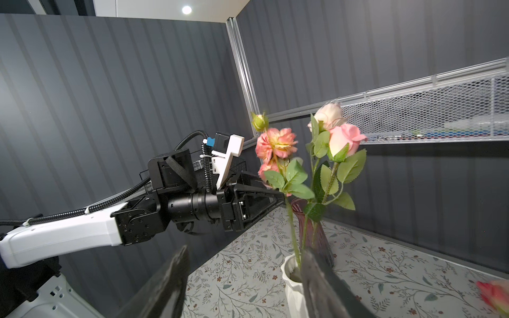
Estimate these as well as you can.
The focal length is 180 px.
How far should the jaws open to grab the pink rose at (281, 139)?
Around 4.3 cm, I'd say.
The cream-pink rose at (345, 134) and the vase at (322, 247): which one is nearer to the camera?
The cream-pink rose is nearer.
